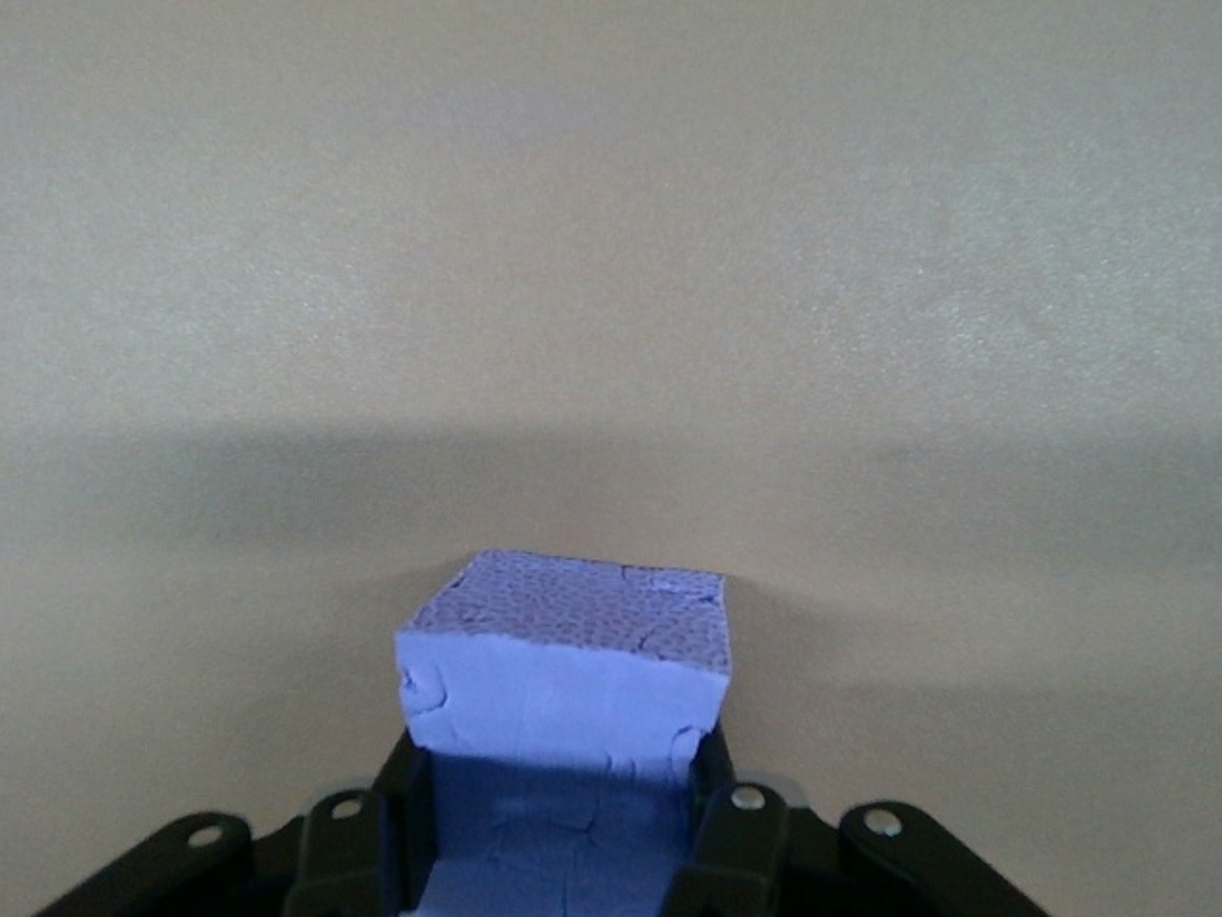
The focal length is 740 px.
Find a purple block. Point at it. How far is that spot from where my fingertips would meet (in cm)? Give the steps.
Where the fingertips would meet: pixel (566, 730), depth ≈ 16.4 cm
Purple block: pixel (566, 679), depth ≈ 12.8 cm
Ahead = object depth - fingertip depth = 12.8 - 16.4 = -3.6 cm
Right of the fingertips ≈ 0.2 cm
Down from the fingertips ≈ -2.2 cm
Straight-line distance = sqrt(ahead^2 + right^2 + down^2) = sqrt((-3.6)^2 + 0.2^2 + (-2.2)^2) = 4.2 cm
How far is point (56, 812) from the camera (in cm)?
20.9
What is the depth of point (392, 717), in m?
0.20
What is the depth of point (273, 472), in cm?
19.3
